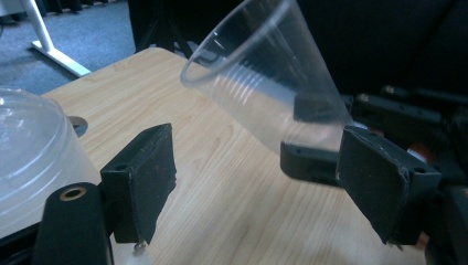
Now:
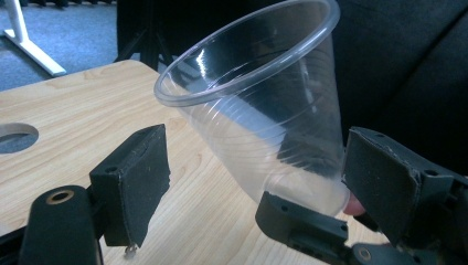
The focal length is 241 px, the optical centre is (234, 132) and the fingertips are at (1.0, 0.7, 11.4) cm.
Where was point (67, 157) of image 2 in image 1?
[115, 140]
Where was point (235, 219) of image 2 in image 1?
[273, 178]
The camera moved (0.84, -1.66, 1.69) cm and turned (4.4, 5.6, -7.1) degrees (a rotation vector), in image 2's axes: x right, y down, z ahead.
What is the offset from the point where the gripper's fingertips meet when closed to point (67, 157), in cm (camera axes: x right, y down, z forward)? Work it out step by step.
Match in image 1: (115, 140)
Lens distortion: small, but the parallax is too slight for a reliable depth
Estimated depth: about 27.5 cm
Right of the camera: about -19.2 cm
Down from the camera: about 2.8 cm
Offset = (right, down, depth) - fingertips = (-19.2, 2.8, 27.5) - (1.0, 0.7, 11.4) = (-20.2, 2.1, 16.1) cm
Would the fingertips close on that exact spot? no
